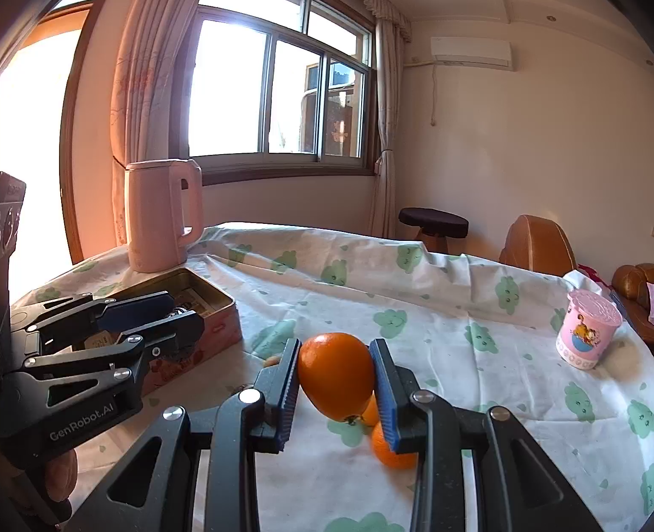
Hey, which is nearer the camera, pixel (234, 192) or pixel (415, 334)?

Pixel (415, 334).

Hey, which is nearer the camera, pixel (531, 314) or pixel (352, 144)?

Pixel (531, 314).

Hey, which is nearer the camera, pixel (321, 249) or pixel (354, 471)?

Pixel (354, 471).

